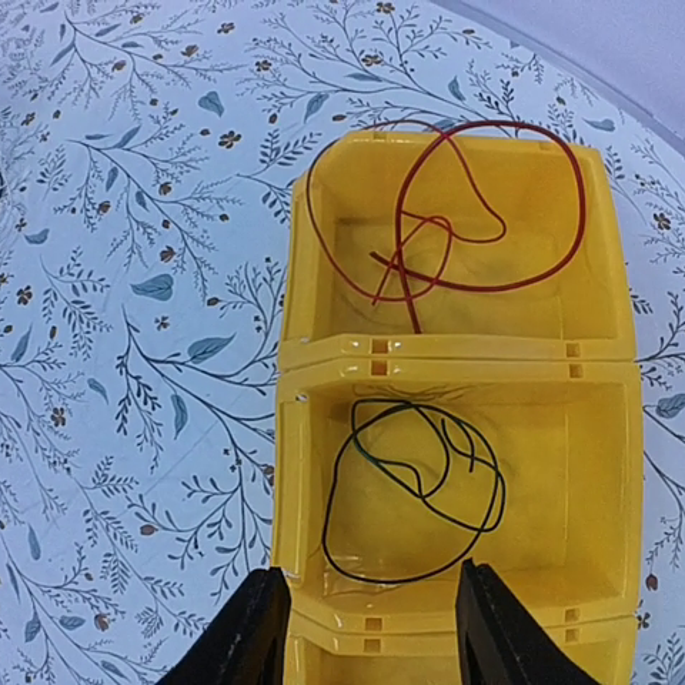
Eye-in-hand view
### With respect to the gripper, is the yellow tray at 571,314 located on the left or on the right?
right

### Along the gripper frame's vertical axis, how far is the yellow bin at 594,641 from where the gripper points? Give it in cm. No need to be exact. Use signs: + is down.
11

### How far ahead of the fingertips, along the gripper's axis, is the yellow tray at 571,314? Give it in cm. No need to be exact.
19

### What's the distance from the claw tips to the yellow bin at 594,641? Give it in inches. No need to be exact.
6

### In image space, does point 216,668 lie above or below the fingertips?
below

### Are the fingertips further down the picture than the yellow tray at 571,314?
yes

